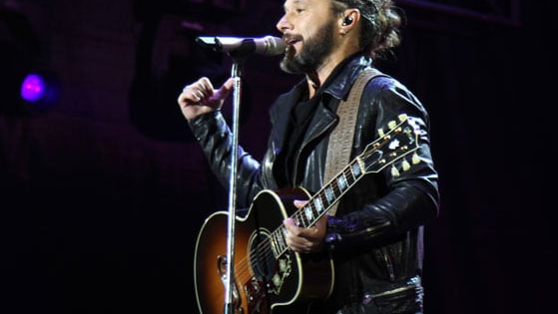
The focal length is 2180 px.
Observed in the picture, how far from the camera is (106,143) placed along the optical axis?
586 inches

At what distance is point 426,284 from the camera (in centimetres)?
1576

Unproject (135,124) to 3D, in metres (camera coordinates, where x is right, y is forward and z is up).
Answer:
(-0.98, 14.84, 0.22)

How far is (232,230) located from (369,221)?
17.2 inches

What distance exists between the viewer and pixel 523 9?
54.0ft

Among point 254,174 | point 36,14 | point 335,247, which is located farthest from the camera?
point 36,14

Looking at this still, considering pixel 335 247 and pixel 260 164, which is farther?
pixel 260 164

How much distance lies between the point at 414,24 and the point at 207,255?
8.44m

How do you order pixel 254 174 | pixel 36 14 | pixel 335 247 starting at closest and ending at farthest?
1. pixel 335 247
2. pixel 254 174
3. pixel 36 14

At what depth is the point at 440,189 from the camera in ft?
52.2

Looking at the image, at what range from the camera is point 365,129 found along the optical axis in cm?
675

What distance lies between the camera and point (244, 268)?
23.3 feet

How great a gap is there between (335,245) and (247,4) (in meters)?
9.60

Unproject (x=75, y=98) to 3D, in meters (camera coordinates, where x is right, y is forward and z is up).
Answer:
(-1.38, 14.81, 0.40)

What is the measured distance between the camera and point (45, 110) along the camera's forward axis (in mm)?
13983

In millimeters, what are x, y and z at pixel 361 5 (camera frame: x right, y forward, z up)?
(284, 7478, 519)

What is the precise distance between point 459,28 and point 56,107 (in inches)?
137

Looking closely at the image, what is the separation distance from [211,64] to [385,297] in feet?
28.2

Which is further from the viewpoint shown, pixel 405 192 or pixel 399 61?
pixel 399 61

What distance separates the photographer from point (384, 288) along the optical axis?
6428 mm

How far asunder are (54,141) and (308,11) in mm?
7260

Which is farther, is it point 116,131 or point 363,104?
point 116,131

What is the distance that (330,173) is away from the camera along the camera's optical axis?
6.73 meters
